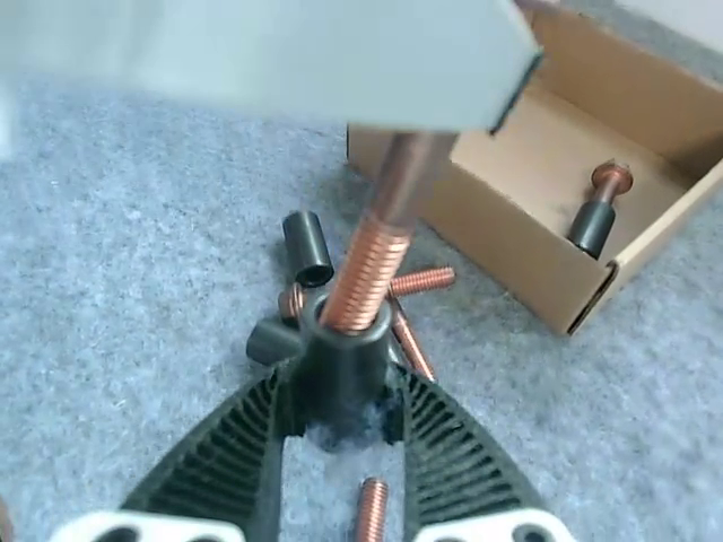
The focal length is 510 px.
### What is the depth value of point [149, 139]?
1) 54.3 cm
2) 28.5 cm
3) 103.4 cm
2

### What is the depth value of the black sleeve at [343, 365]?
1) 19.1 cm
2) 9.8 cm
2

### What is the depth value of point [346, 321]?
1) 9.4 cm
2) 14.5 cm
1

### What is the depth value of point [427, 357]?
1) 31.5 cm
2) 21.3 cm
2

